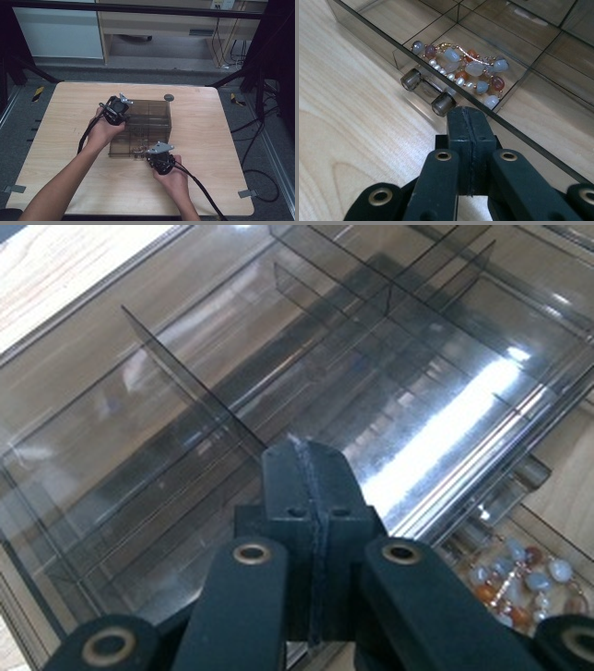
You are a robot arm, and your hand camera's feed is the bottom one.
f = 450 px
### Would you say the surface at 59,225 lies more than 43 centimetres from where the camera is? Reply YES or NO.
NO.

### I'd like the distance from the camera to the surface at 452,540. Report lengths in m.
Approximately 0.126 metres.

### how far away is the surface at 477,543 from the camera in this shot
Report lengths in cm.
Approximately 12.6 centimetres.

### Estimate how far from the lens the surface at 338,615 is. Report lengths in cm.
Approximately 8.3 centimetres.

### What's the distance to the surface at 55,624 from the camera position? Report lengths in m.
Approximately 0.106 metres.

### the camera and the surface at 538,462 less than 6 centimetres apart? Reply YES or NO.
NO.

